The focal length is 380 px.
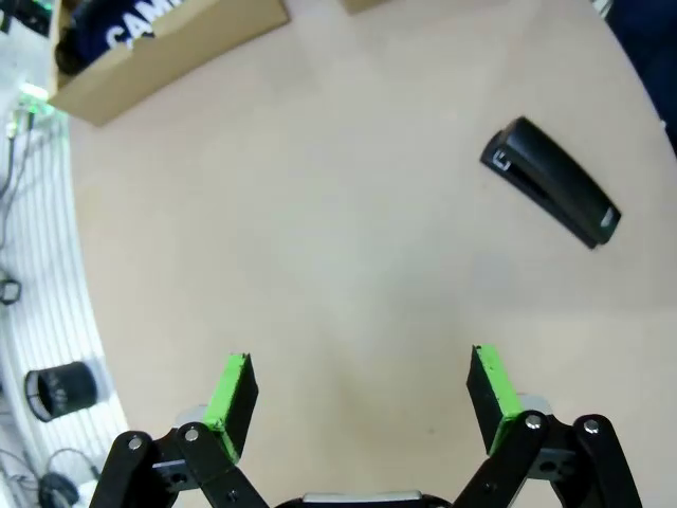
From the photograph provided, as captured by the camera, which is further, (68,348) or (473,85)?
(68,348)

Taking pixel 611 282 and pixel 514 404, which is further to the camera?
pixel 611 282

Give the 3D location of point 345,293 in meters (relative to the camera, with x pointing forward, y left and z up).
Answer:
(0.299, -0.005, -0.025)

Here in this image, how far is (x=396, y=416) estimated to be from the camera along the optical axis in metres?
0.287

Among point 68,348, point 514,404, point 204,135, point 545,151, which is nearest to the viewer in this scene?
point 514,404

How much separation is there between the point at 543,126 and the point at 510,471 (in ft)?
0.950

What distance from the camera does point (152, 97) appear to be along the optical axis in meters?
0.343

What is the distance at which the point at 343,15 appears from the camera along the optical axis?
0.312 m

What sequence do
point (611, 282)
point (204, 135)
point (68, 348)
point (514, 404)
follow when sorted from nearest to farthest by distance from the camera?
1. point (514, 404)
2. point (611, 282)
3. point (204, 135)
4. point (68, 348)

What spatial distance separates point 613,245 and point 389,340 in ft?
0.665

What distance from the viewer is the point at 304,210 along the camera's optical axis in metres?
0.309

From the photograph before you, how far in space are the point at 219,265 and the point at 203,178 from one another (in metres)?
0.080

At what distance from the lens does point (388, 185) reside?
11.72 inches

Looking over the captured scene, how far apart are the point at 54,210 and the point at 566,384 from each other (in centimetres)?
74.4

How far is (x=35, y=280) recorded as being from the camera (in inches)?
20.99

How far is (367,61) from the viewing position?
0.306 meters

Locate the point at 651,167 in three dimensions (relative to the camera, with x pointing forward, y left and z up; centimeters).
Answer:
(25.6, -27.7, 8.3)

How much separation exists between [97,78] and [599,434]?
1.364 feet

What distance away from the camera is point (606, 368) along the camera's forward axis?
0.846 feet

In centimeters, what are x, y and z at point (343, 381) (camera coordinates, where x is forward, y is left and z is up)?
(29.5, -0.3, -9.5)

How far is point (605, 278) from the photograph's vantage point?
0.861 feet

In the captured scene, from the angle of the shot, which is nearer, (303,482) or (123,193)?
(303,482)

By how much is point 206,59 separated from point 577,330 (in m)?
0.413
